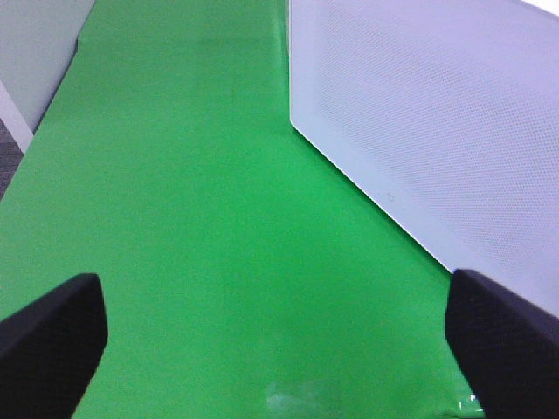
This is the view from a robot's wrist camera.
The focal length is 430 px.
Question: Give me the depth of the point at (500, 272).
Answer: about 33.6 cm

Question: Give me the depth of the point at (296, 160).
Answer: about 52.5 cm

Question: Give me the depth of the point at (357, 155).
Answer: about 45.0 cm

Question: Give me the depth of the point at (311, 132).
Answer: about 52.4 cm

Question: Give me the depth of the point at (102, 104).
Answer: about 62.8 cm

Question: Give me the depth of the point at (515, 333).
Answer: about 9.1 cm

